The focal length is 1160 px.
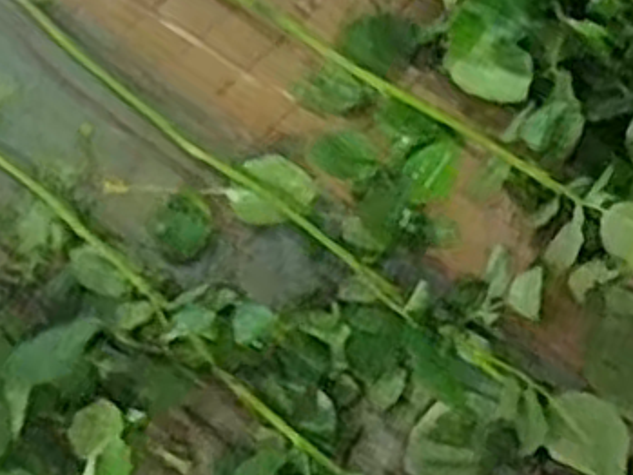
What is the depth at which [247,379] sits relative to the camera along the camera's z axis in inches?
26.33

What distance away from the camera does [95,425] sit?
0.66m

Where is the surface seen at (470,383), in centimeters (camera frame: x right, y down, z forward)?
(8.6, 8.0, 63.9)

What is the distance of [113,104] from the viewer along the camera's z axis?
78.9cm

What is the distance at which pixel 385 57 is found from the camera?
30.46 inches

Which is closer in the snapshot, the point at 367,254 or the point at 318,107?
the point at 367,254

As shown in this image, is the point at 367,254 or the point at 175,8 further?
the point at 175,8

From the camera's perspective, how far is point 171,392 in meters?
0.67

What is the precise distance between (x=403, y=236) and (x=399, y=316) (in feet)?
0.23

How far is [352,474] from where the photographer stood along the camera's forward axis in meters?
0.64

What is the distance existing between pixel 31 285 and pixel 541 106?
0.33 meters

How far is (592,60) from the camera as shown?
28.21 inches

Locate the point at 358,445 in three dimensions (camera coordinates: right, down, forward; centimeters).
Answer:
(2.4, 11.5, 65.0)

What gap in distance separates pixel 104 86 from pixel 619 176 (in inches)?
13.85

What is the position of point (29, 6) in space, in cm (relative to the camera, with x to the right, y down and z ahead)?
(-20.3, -16.6, 84.7)

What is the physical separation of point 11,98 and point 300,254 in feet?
0.78

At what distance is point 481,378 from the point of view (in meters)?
0.64

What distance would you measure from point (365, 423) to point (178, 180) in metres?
0.20

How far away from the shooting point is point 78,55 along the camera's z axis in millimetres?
817

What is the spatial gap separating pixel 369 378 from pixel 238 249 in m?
0.12
